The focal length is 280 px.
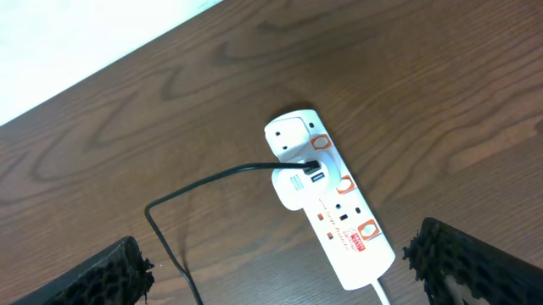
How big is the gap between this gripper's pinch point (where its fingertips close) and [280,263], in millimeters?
256

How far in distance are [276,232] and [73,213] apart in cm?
29.3

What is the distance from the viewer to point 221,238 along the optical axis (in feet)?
1.139

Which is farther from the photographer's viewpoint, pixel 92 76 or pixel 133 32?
pixel 92 76

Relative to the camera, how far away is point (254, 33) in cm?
38.9

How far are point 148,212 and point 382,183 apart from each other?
30.4cm

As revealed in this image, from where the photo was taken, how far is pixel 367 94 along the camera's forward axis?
348 mm

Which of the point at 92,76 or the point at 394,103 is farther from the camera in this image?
the point at 92,76

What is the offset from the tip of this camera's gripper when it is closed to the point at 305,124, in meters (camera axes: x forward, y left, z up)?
(0.229, -0.042, 0.066)

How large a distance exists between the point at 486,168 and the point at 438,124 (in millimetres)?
71

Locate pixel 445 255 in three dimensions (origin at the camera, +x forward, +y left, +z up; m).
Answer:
(0.078, -0.051, -0.030)

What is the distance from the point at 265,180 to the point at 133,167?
0.624 ft

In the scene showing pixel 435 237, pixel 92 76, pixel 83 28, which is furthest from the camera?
pixel 92 76

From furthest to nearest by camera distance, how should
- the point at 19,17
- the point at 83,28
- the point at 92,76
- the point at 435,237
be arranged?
1. the point at 92,76
2. the point at 83,28
3. the point at 19,17
4. the point at 435,237

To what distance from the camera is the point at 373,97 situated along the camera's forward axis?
1.135 feet

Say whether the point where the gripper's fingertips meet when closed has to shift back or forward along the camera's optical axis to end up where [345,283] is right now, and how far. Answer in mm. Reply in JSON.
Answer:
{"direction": "forward", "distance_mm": 200}

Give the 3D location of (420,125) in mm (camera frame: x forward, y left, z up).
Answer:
(331, -183, 31)

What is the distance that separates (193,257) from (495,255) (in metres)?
0.339

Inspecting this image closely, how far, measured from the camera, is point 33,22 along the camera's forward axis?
323mm

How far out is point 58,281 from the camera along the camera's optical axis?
66 millimetres

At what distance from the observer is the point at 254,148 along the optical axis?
14.17 inches

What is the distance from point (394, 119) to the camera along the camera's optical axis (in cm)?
33.7

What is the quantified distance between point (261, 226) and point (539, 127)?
13.32 inches

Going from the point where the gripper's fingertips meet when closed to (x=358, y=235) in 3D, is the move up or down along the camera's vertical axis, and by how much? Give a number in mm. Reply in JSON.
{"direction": "down", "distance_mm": 56}

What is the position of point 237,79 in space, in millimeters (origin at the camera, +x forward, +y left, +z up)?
(381, 43, 100)

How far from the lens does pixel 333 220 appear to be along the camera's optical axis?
0.303 meters

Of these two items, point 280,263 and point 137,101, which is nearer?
point 280,263
